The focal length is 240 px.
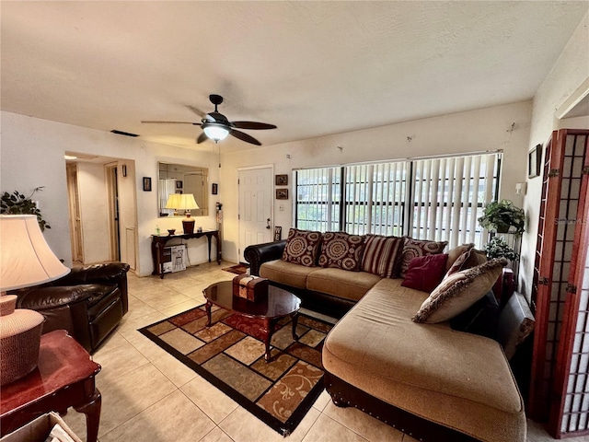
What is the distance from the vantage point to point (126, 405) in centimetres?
163

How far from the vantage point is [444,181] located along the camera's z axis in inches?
122

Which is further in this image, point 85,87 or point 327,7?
point 85,87

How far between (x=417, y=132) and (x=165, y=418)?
3833 millimetres

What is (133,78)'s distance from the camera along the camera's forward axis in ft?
7.05

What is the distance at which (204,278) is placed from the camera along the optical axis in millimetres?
4305

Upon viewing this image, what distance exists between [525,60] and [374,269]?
88.2 inches

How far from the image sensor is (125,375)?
190 centimetres

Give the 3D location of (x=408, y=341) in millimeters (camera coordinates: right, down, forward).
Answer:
(703, 743, 1512)

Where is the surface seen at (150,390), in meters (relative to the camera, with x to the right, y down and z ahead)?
(-1.04, 1.22, 1.76)

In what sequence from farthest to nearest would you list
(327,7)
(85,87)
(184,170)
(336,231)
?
(184,170)
(336,231)
(85,87)
(327,7)

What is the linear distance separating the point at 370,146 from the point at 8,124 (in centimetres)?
470

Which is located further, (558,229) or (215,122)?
(215,122)

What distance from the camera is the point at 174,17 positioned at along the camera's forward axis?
1429mm

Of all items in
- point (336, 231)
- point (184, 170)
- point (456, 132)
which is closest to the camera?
point (456, 132)

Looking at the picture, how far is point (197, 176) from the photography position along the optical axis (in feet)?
16.9

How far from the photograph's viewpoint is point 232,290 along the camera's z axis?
261 centimetres

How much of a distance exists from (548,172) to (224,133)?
2.47 meters

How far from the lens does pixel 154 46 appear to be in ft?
5.59

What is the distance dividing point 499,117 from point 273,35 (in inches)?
106

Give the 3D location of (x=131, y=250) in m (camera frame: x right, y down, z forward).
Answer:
(-3.08, 0.55, 4.61)

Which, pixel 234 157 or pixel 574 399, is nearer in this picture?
pixel 574 399

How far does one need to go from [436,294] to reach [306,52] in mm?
1968
